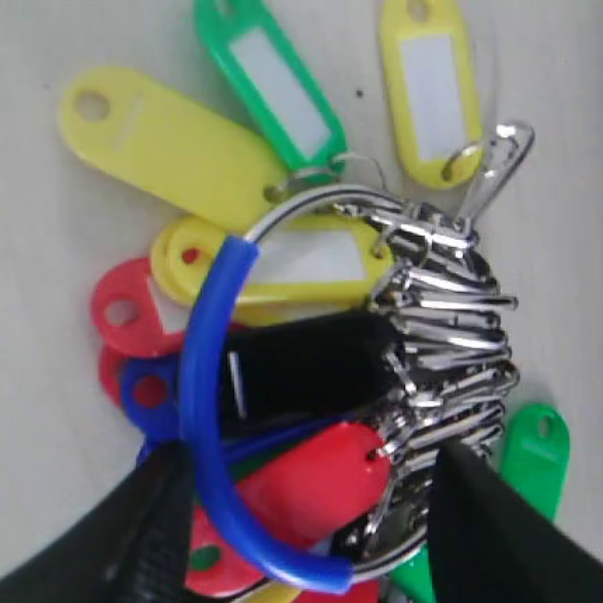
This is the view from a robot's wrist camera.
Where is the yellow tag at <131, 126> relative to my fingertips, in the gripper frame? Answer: 0.036 metres to the left, 0.058 metres up, 0.037 metres forward.
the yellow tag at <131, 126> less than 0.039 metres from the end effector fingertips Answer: No.
